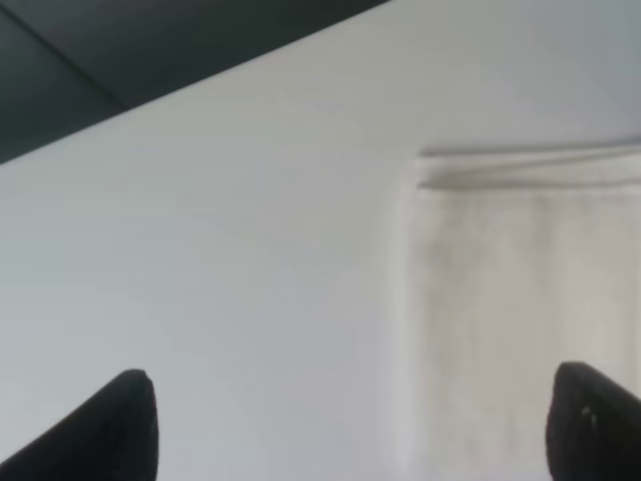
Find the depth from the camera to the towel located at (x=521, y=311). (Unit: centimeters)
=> ~33.2 cm
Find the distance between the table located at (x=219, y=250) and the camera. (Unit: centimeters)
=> ~34.5 cm
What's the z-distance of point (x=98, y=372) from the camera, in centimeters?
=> ~34.4 cm
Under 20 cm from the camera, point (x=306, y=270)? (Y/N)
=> N
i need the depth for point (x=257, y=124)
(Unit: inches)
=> ~13.6 in
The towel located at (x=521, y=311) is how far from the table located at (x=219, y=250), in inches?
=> ~6.7 in
